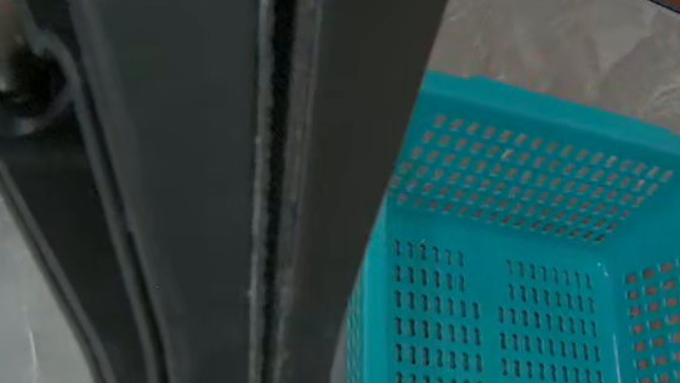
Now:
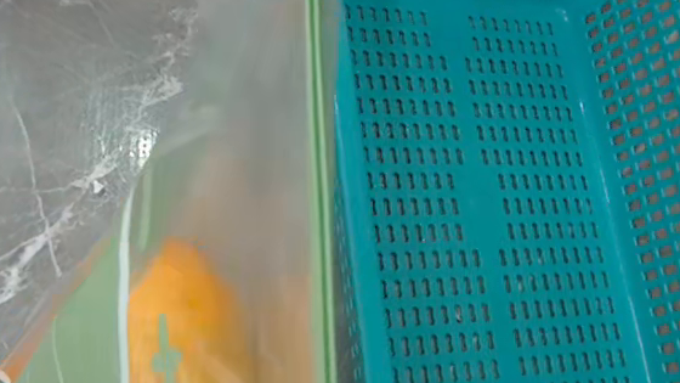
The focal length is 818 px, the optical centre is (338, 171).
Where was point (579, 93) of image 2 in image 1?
[612, 356]
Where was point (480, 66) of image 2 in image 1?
[513, 317]
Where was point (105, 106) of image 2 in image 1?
hidden
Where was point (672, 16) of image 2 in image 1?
out of view
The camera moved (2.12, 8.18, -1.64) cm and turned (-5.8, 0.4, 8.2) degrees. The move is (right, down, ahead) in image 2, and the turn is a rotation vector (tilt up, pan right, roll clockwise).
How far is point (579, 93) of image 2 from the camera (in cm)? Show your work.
In image 1: (612, 356)
Lens distortion: small, but non-square pixels can throw off triangulation
Depth by eye ≈ 55.7 cm
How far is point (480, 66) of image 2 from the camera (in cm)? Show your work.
In image 1: (513, 317)
Lens distortion: small, but non-square pixels can throw off triangulation
Depth by eye ≈ 53.8 cm
